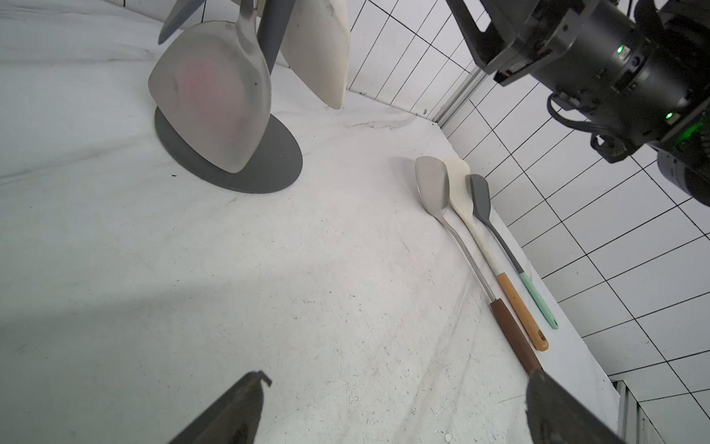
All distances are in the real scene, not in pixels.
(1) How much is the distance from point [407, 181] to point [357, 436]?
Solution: about 13.9 inches
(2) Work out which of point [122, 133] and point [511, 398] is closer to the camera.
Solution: point [122, 133]
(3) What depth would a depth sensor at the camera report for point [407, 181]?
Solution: about 18.6 inches
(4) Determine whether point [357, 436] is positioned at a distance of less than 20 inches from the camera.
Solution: yep
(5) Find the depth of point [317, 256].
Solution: about 11.2 inches
